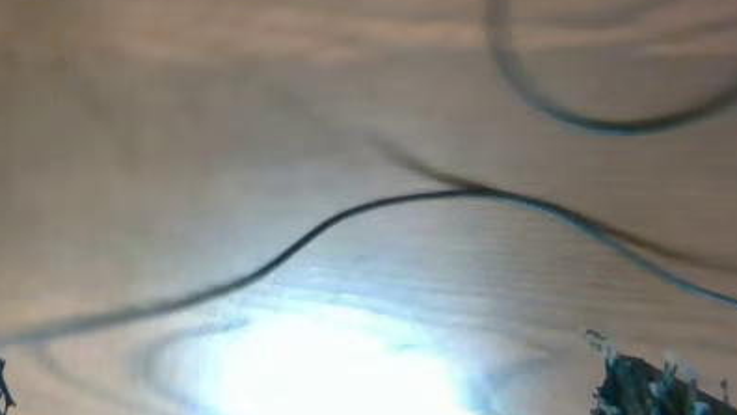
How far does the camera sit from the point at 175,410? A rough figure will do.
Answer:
17 inches
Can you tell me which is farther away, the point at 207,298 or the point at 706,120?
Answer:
the point at 207,298
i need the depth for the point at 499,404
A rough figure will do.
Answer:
15 inches
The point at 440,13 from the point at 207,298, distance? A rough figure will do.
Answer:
10 inches
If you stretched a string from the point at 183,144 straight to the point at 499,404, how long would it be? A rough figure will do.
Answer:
11 inches
